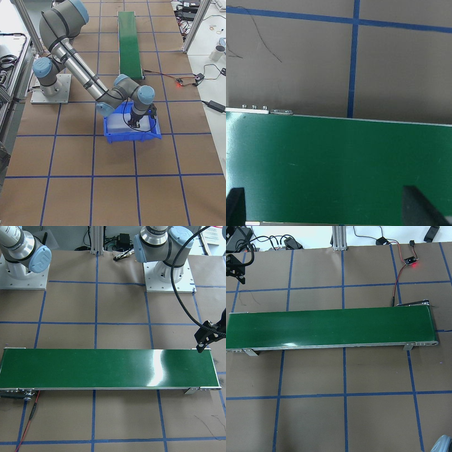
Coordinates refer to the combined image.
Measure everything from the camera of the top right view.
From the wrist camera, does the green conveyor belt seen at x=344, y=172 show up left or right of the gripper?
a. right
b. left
a.
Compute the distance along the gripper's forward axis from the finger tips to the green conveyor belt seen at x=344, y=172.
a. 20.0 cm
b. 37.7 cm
a.
